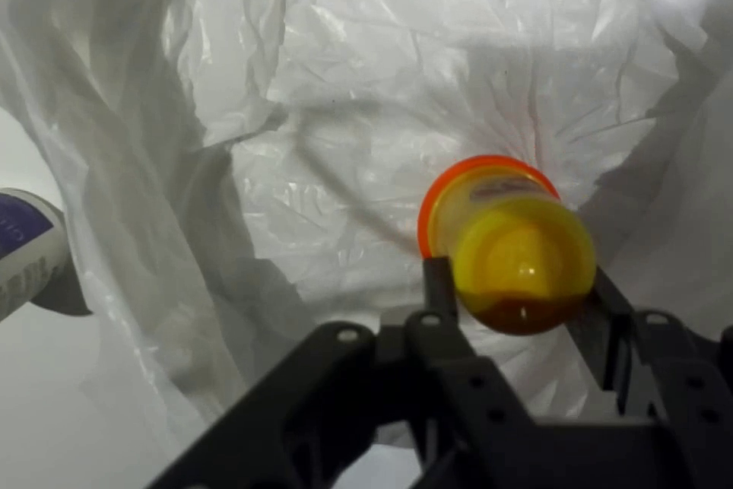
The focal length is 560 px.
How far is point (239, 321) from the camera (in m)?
0.243
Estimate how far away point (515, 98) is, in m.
0.214
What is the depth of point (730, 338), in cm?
11.9
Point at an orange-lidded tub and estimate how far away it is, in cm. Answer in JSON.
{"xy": [496, 223], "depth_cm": 14.2}
